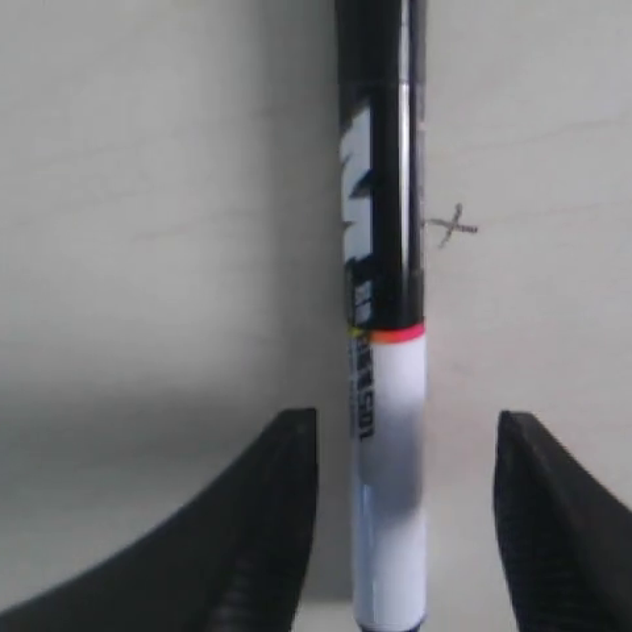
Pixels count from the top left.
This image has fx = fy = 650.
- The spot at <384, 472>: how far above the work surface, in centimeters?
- Measured up from the work surface, the spot at <384, 472> is at 1.7 cm.
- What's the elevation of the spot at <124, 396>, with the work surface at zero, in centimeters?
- Measured up from the work surface, the spot at <124, 396> is at 0.0 cm.
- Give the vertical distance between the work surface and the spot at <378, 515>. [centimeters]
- The spot at <378, 515> is 1.7 cm above the work surface.
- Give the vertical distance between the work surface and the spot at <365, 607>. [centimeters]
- Measured up from the work surface, the spot at <365, 607> is at 1.7 cm.
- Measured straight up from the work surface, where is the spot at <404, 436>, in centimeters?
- Measured up from the work surface, the spot at <404, 436> is at 1.6 cm.
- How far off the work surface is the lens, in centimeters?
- The lens's height over the work surface is 12.2 cm.
